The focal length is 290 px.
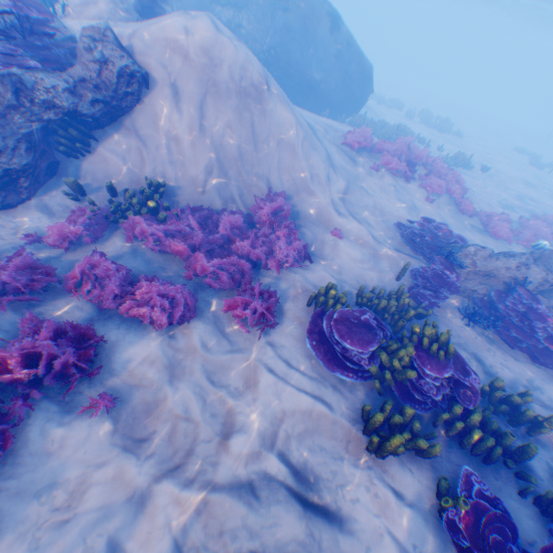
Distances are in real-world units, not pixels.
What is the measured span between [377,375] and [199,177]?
664 centimetres

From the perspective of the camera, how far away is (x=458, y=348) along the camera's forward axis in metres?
7.21

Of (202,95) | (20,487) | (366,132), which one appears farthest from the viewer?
(366,132)

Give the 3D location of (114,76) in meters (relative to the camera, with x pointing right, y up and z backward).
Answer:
(-3.84, 4.75, -6.87)

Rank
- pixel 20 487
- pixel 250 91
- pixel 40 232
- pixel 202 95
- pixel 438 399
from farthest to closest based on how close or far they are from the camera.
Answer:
pixel 250 91, pixel 202 95, pixel 40 232, pixel 438 399, pixel 20 487

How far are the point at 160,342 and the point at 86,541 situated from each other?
8.96 ft

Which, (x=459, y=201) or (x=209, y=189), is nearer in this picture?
(x=209, y=189)

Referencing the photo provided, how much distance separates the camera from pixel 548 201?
768 inches

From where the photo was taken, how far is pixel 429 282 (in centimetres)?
839

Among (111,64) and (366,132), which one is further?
(366,132)

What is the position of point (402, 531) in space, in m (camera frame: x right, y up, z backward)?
(1.75, -3.54, -4.11)

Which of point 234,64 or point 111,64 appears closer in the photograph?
point 111,64

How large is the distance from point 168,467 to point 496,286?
9264 mm

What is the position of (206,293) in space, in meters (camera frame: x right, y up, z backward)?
(-1.58, -0.39, -6.56)

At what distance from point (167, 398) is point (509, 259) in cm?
943

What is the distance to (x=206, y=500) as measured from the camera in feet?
13.0

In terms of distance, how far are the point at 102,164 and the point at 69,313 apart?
4.38 m

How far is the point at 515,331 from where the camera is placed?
7.49 metres

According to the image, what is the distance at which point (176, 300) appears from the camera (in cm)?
574

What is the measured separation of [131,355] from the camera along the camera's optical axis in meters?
5.07

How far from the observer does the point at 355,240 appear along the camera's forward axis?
30.5 feet

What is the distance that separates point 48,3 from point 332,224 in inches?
494

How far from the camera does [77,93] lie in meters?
6.59
